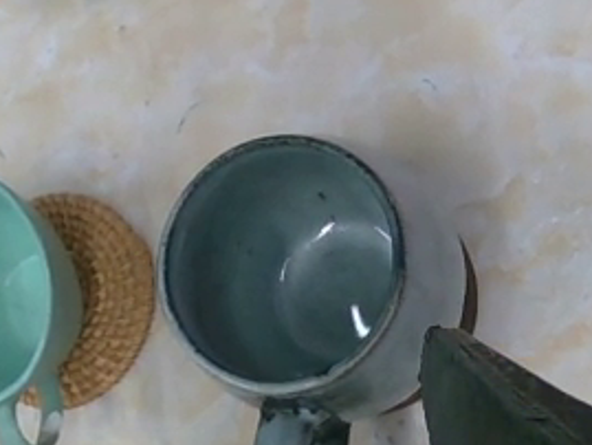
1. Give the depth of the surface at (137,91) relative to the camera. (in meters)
0.400 m, roughly.
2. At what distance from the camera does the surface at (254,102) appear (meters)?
About 0.379 m from the camera.
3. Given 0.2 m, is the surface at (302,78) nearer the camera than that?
No.
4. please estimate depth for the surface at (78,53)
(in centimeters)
It's roughly 41.5 cm from the lens.
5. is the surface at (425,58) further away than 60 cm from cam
No.
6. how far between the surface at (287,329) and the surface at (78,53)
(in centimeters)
17.8 cm
